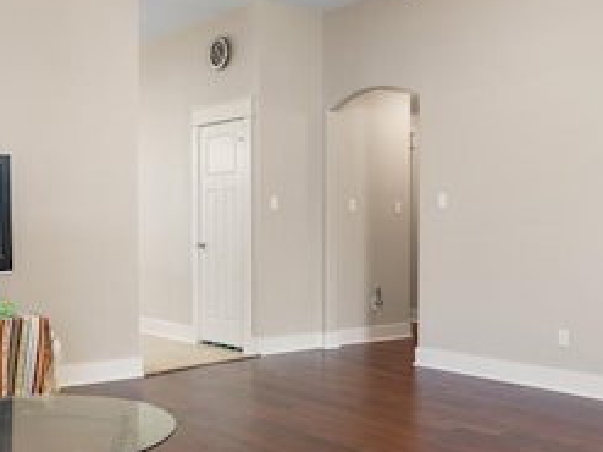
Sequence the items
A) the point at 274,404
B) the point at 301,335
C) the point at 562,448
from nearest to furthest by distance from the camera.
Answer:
the point at 562,448
the point at 274,404
the point at 301,335

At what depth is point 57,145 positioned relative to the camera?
4.78 m

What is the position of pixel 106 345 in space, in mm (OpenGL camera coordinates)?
(-1392, -844, -5023)

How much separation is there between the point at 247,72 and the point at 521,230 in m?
2.63

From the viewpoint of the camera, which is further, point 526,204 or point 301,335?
point 301,335

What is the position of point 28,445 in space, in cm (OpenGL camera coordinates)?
(-84, -67, -217)

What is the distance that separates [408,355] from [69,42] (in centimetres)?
372

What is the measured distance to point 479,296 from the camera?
217 inches

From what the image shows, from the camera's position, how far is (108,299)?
16.5 feet

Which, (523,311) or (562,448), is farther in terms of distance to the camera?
(523,311)

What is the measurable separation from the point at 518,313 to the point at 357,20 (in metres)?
2.84

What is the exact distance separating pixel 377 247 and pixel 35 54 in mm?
3649

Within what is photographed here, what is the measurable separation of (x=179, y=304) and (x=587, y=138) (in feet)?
13.2

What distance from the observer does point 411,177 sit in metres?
7.44

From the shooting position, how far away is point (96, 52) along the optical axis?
4951mm

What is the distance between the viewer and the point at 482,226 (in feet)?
18.0

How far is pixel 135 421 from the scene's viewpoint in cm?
244

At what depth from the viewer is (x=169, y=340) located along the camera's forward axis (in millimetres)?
6982

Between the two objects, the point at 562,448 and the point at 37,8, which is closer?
the point at 562,448

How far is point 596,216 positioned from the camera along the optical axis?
4.88 m

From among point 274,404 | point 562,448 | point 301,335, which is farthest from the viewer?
point 301,335

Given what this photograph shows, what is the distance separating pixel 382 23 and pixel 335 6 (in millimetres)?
547

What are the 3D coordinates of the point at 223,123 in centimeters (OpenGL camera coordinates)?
(-73, 94, -656)
